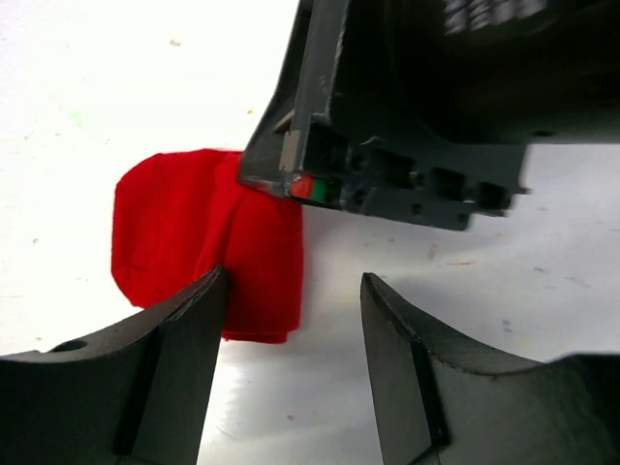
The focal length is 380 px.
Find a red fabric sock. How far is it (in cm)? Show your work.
Position in the image: (186, 218)
Edge pixels: (113, 238), (302, 250)
Size in pixels = √((302 − 113)² + (250 − 238)²) = 189 px
True size ≈ 8.4 cm
Depth = focal length × true size / size in pixels = 380 × 8.4 / 189 = 16.9 cm
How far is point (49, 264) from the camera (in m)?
0.19
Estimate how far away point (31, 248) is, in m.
0.19
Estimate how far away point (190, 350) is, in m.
0.10
